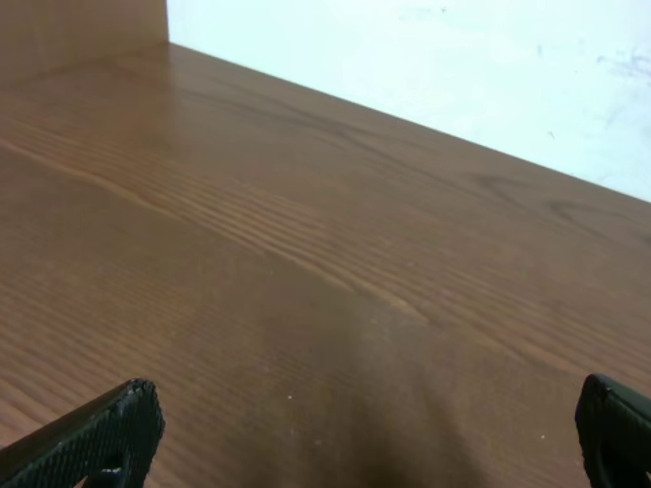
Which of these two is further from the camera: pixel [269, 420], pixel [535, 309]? pixel [535, 309]
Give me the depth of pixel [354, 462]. about 9.5 inches
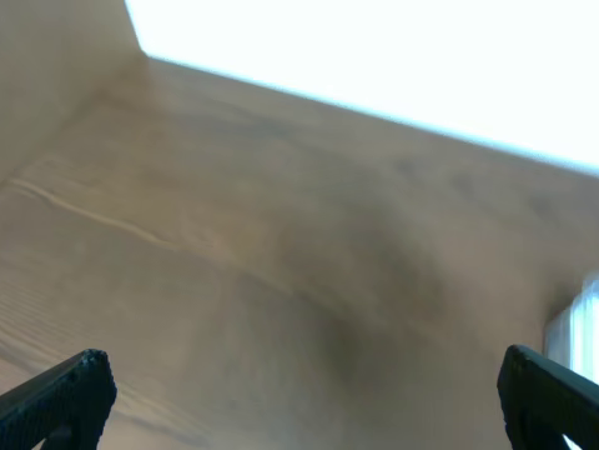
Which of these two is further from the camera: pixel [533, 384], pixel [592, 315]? pixel [592, 315]
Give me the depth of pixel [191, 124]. about 26.1 inches
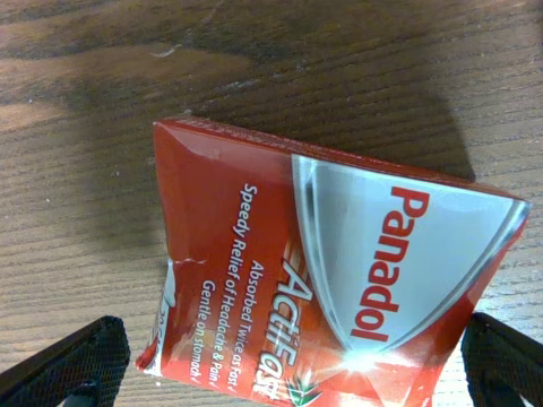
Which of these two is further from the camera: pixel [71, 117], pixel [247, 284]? pixel [71, 117]
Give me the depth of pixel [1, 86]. about 4.9 inches
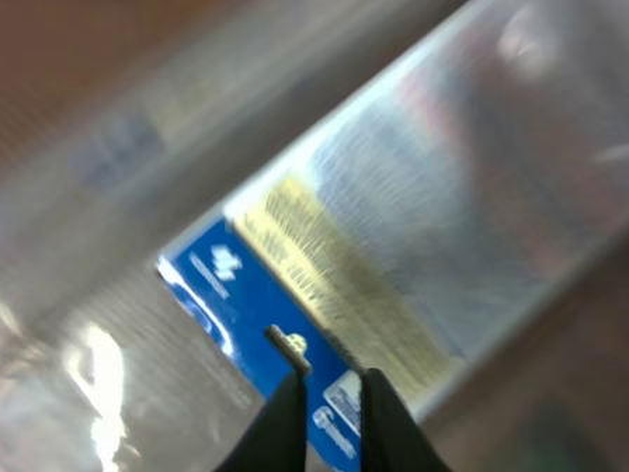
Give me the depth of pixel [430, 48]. about 7.4 inches
